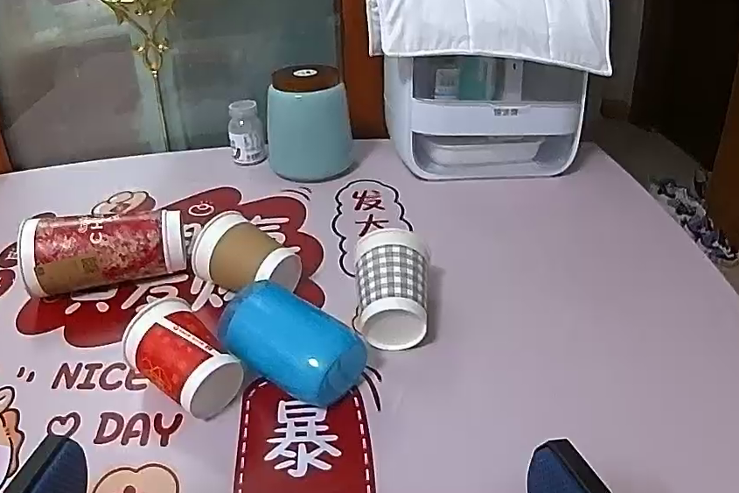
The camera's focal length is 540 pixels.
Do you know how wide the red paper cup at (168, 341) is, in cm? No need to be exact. around 6 centimetres
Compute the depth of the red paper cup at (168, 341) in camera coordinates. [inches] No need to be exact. around 15 inches
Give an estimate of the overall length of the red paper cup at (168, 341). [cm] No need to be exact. around 10 centimetres
